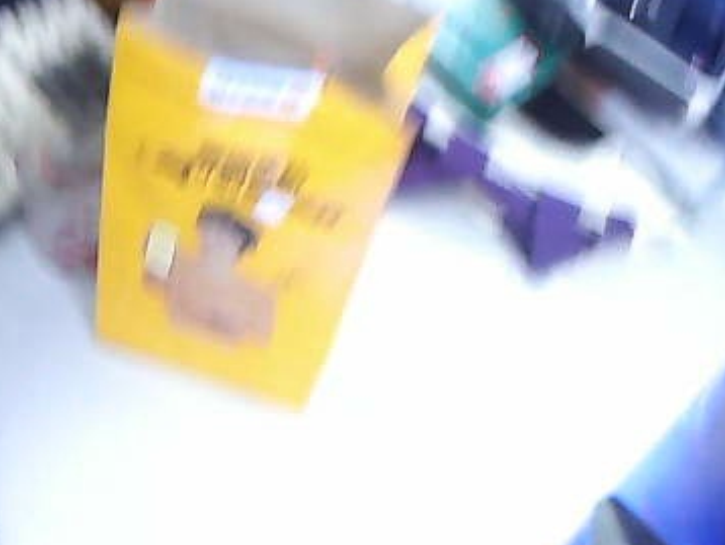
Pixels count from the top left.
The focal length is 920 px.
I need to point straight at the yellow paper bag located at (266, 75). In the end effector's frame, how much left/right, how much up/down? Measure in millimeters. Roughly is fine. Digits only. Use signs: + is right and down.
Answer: (-22, 100)
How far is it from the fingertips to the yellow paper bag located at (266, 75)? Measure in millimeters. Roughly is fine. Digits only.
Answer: 336
